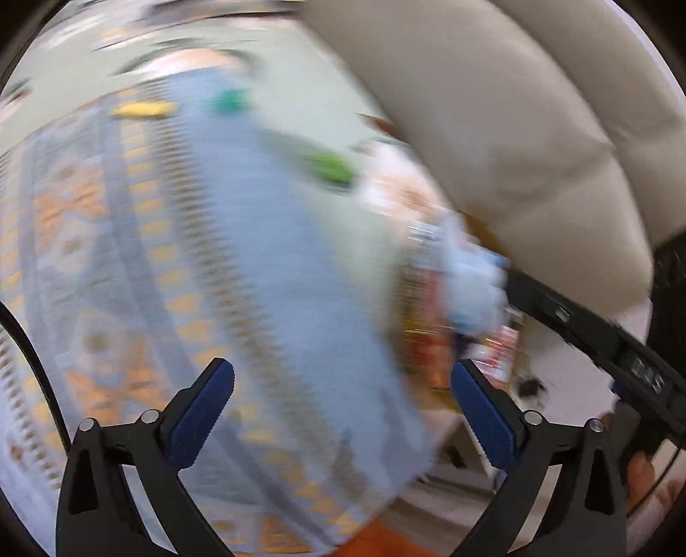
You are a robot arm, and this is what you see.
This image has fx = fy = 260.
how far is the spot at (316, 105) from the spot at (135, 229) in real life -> ~32.3 cm
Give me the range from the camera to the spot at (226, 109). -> ~26.5 cm
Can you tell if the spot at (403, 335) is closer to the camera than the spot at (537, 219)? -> yep
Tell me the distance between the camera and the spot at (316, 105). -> ~34.7 cm
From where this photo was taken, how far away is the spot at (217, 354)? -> ~20.4 cm
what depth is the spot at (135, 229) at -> ~18.9 cm
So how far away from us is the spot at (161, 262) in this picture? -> ~19.8 cm
